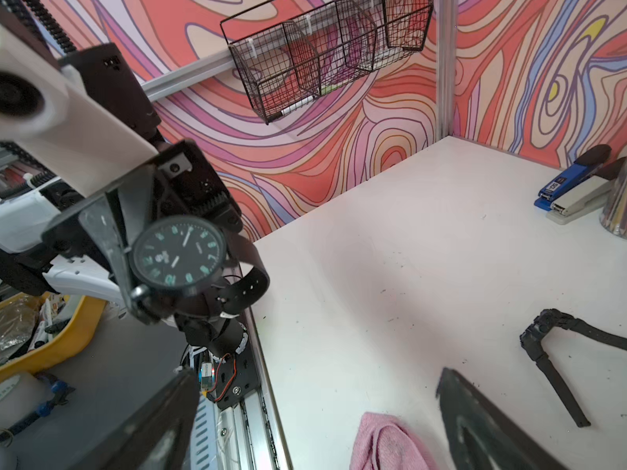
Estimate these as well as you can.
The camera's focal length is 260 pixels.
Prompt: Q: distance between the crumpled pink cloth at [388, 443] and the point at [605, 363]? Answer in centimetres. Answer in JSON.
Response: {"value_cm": 28}

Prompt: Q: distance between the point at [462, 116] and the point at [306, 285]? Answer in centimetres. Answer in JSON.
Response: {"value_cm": 66}

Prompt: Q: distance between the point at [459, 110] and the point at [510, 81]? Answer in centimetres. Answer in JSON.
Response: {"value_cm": 16}

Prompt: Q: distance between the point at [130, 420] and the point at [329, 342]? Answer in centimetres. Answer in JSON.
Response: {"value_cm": 40}

